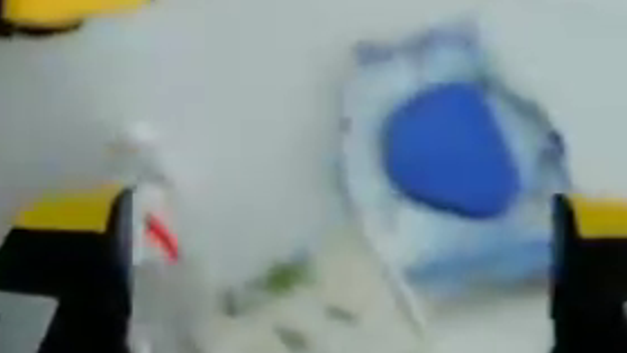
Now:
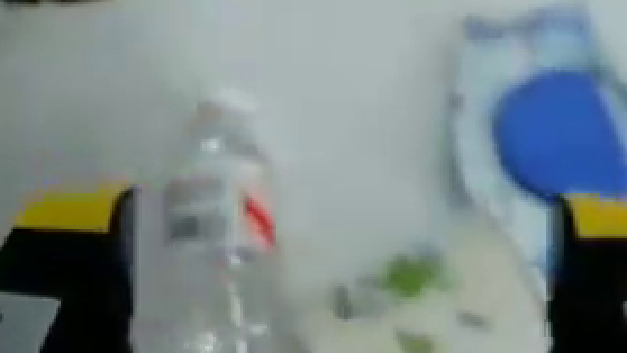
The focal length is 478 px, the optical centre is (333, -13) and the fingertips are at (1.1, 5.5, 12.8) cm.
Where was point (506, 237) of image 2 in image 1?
[384, 242]
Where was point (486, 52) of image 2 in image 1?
[375, 74]
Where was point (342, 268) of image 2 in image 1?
[234, 274]
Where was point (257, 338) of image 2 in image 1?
[157, 338]
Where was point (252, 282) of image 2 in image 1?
[154, 289]
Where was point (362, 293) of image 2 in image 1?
[248, 295]
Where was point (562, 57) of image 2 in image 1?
[450, 71]
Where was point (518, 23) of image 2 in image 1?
[407, 44]
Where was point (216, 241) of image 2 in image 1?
[131, 255]
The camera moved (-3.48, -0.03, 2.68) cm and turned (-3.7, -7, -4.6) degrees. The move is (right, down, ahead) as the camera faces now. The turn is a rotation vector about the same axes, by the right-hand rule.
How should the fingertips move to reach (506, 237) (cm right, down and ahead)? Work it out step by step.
Match in image 1: (384, 242)
Lens distortion: too large to triangulate
Depth ≈ 14.5 cm
Right of the camera ≈ 6.1 cm
Down from the camera ≈ 8.9 cm
Offset = (right, down, depth) − fingertips = (6.1, 8.9, 14.5) − (1.1, 5.5, 12.8) = (5.0, 3.4, 1.7) cm
Between the fingers? no
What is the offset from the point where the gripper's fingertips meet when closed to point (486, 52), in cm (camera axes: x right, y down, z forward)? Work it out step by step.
Match in image 1: (375, 74)
Lens distortion: too large to triangulate
Depth ≈ 30.5 cm
Right of the camera ≈ 10.2 cm
Down from the camera ≈ 4.3 cm
Offset = (right, down, depth) − fingertips = (10.2, 4.3, 30.5) − (1.1, 5.5, 12.8) = (9.1, -1.2, 17.7) cm
Between the fingers? no
